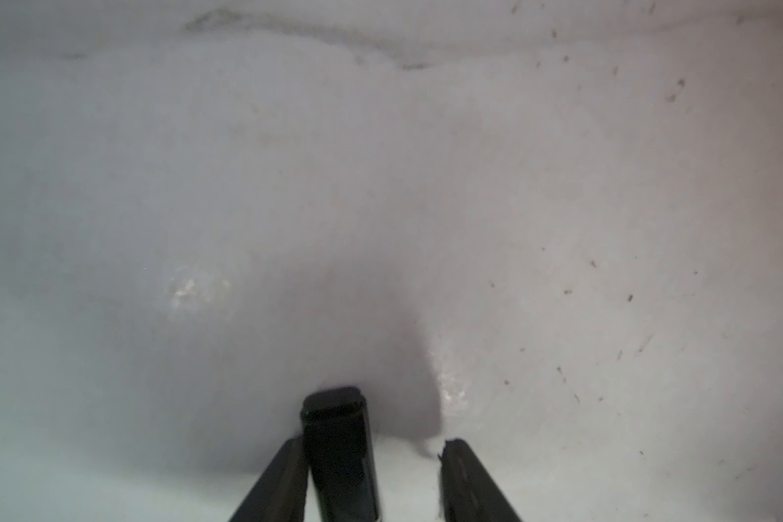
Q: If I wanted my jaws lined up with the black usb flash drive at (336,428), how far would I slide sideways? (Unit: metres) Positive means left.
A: +0.012
